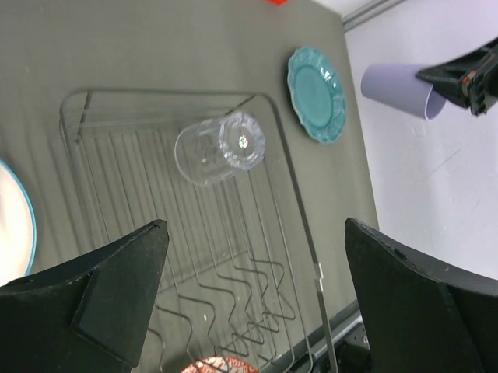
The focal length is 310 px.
The white plate at [18, 224] right of the gripper? Yes or no?
No.
How far ahead of the fingertips, in the direction they point, is the white plate at [18, 224] in cm?
Around 6.8 centimetres.
